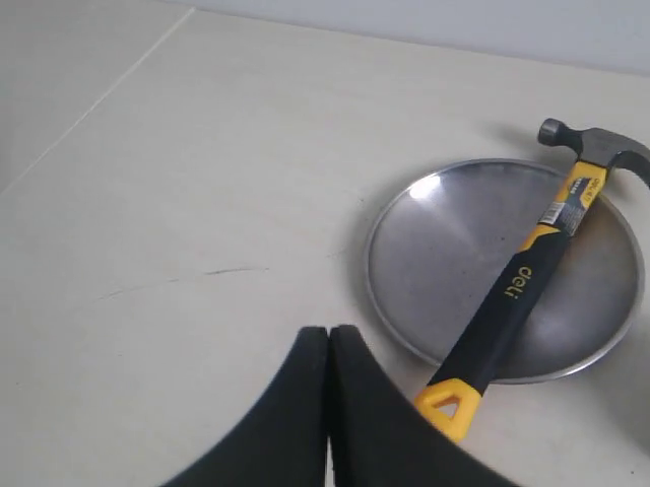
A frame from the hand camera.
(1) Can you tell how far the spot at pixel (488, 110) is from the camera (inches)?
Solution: The depth is 19.8 inches.
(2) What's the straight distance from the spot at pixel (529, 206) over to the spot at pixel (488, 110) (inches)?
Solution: The distance is about 5.2 inches.
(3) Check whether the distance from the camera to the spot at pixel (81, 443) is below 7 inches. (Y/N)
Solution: N
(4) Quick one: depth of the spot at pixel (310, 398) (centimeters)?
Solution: It's about 8.5 centimeters away.
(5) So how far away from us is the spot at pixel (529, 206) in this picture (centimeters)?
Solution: 41.6 centimeters, roughly.
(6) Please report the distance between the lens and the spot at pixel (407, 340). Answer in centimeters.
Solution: Close to 37.4 centimeters.
